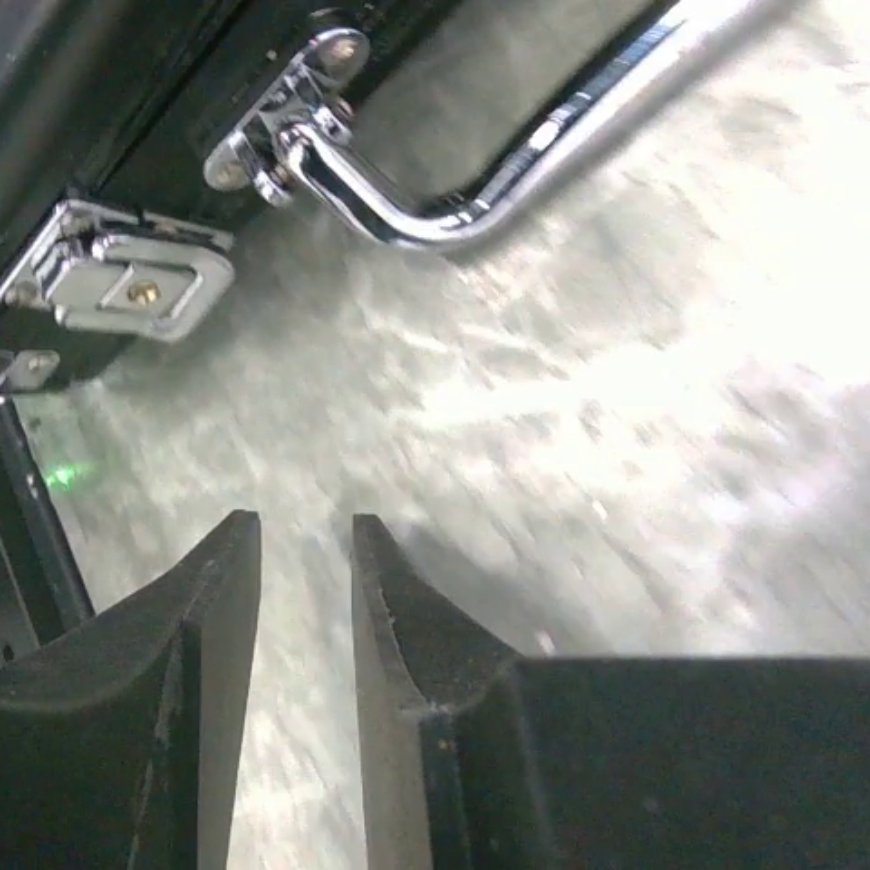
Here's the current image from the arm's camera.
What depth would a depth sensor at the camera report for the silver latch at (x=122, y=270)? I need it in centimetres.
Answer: about 14.4 centimeters
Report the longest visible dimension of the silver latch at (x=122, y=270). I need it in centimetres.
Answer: about 4.0 centimeters
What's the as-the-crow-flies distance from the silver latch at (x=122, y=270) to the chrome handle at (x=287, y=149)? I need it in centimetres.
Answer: about 3.9 centimeters
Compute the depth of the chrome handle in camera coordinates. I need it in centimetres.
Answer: about 12.8 centimeters
